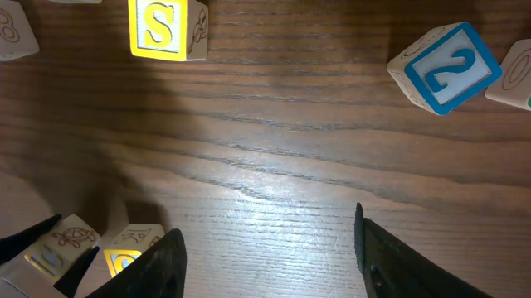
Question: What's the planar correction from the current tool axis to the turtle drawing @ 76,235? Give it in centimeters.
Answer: left by 14.4 cm, then down by 7.6 cm

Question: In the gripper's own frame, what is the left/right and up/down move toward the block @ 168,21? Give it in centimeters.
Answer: left by 4.5 cm, then up by 7.3 cm

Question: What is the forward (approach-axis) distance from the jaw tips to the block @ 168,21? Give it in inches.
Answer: 2.7 in

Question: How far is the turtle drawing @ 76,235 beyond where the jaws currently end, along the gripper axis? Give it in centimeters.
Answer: 8.6 cm

